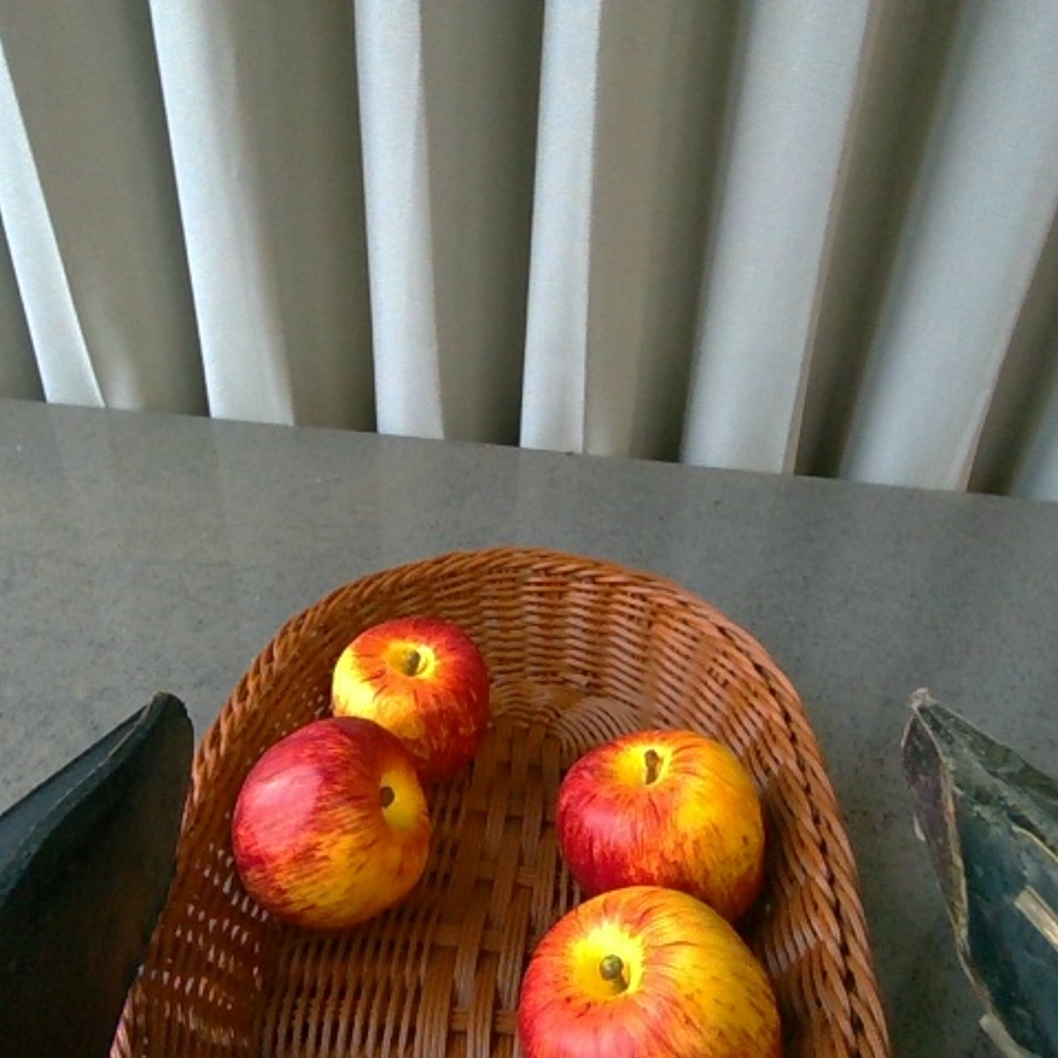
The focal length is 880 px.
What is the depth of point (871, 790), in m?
0.41
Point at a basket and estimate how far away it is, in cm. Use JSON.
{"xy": [600, 651], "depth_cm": 44.4}
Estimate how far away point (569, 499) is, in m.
0.65
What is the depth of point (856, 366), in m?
0.66
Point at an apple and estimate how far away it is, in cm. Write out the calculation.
Pixel: (331, 825)
Endpoints: (331, 719), (331, 926)
Size in pixels = 926 - 719 = 207 px
True size ≈ 7.0 cm
Distance = focal length * true size / size in pixels = 880 * 7.0 / 207 = 29.8 cm
